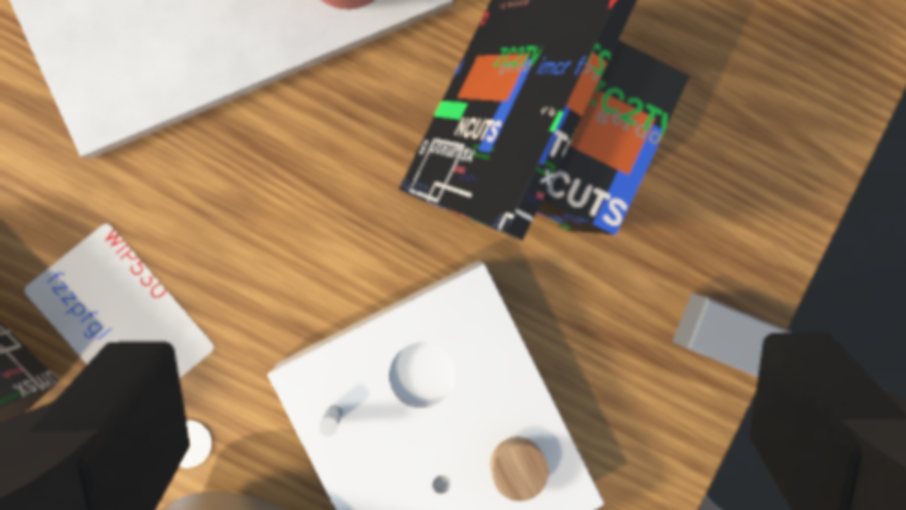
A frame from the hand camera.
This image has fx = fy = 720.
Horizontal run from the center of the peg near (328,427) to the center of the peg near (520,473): 9.4 cm
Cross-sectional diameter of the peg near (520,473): 2.7 cm
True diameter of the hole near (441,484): 1.0 cm
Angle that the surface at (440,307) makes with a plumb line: 90 degrees
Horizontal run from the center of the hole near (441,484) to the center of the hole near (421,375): 5.5 cm
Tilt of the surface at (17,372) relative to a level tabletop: 90 degrees
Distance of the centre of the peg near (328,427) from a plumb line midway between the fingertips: 8.5 cm
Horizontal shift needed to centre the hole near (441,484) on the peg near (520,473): 3.9 cm
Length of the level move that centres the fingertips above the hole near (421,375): 5.3 cm
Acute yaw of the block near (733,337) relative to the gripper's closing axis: 23 degrees
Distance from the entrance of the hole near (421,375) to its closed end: 0.7 cm
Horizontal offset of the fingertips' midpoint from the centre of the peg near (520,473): 10.8 cm
